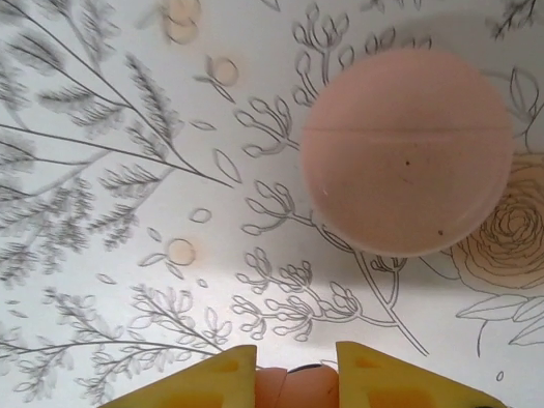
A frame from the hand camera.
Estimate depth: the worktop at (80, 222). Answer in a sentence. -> The depth of the worktop at (80, 222) is 12.9 cm.
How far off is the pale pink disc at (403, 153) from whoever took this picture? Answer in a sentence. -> The depth of the pale pink disc at (403, 153) is 8.9 cm.
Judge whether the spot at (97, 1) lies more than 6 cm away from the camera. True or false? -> true
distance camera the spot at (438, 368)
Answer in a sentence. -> The z-distance from the camera to the spot at (438, 368) is 11.9 cm.
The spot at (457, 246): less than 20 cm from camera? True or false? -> true
